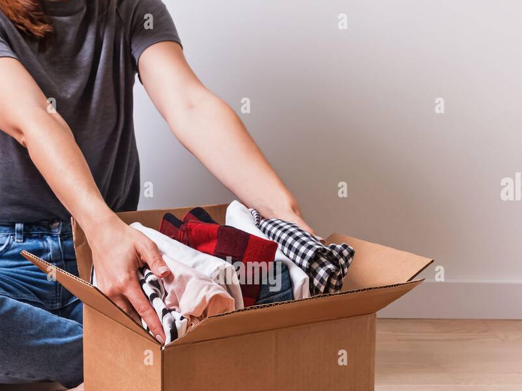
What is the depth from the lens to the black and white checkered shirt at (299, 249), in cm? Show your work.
Edge pixels: (250, 211), (354, 253)
Real size across the view: about 14.4 cm
Size in the image = sqrt((354 - 250)^2 + (253 - 211)^2) = 112 px
Focal length: about 790 px
Distance = focal length * real size / size in the image = 790 * 14.4 / 112 = 101.6 cm
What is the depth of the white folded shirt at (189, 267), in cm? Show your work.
Edge pixels: (130, 224), (242, 308)
Real size across the view: about 16.7 cm
Size in the image = sqrt((242 - 130)^2 + (308 - 224)^2) = 140 px
Distance = focal length * real size / size in the image = 790 * 16.7 / 140 = 94.2 cm
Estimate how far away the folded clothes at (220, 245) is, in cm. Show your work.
Edge pixels: (171, 213), (271, 302)
Real size across the view: about 16.7 cm
Size in the image = sqrt((271 - 171)^2 + (302 - 213)^2) = 134 px
Distance = focal length * real size / size in the image = 790 * 16.7 / 134 = 98.5 cm
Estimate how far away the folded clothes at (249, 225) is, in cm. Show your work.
Edge pixels: (227, 206), (310, 295)
Real size across the view: about 16.8 cm
Size in the image = sqrt((310 - 227)^2 + (295 - 206)^2) = 122 px
Distance = focal length * real size / size in the image = 790 * 16.8 / 122 = 108.8 cm
